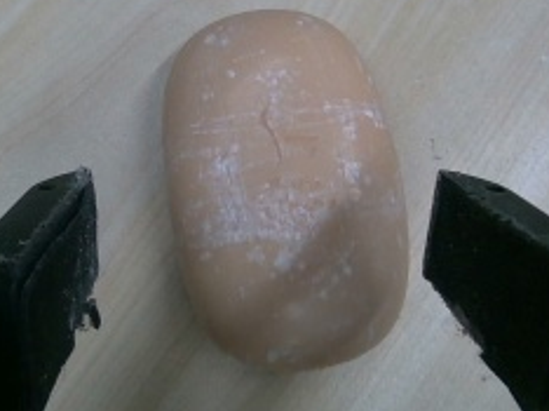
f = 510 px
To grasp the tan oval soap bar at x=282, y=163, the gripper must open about 6 cm.
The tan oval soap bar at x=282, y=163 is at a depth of 12 cm.
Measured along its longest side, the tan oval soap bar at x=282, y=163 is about 9 cm.
